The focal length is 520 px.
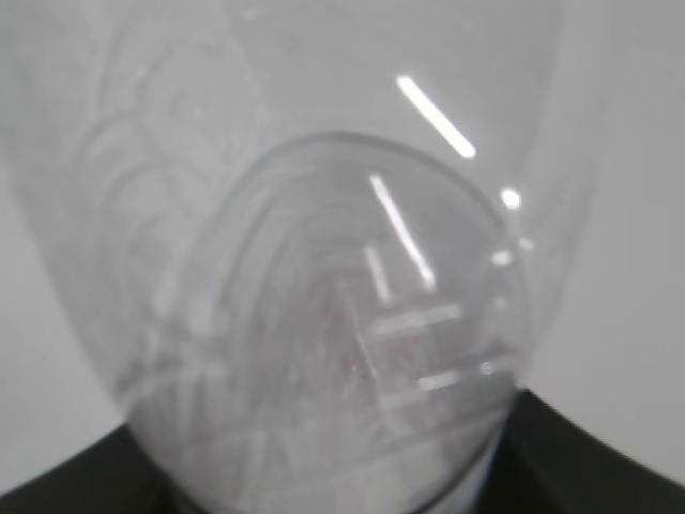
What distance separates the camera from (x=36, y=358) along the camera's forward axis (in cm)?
29.3

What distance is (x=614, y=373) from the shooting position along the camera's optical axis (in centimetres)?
32.9

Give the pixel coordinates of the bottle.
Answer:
(322, 322)

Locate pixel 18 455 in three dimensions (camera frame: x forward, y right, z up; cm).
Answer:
(27.0, -16.7, -11.1)

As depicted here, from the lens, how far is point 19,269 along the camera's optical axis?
292mm

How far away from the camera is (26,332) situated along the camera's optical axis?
0.289m

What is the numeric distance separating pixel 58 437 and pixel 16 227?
12.0 cm

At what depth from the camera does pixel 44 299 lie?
1.000 feet

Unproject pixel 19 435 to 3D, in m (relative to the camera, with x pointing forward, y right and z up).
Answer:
(0.273, -0.168, -0.102)

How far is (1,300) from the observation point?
278 mm

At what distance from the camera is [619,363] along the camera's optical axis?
329mm

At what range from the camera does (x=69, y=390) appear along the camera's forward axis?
310mm
